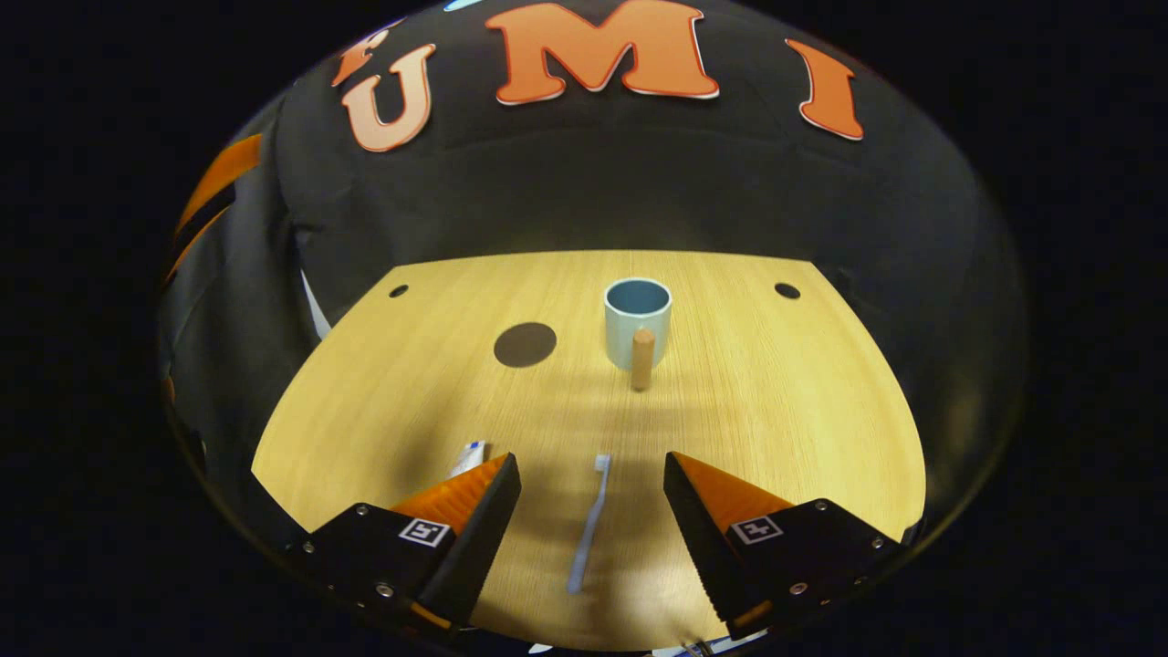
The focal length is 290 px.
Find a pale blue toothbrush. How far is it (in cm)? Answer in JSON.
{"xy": [585, 538], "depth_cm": 20.5}
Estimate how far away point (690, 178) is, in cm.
48.0
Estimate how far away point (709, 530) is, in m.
0.07
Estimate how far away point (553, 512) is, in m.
0.23
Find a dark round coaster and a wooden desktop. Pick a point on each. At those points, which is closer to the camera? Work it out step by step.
Dark round coaster: pixel (524, 345), depth ≈ 41.6 cm
Wooden desktop: pixel (776, 411), depth ≈ 28.2 cm
Comparison: 28.2 < 41.6
Answer: wooden desktop
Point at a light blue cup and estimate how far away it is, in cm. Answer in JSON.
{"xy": [636, 316], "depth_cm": 30.6}
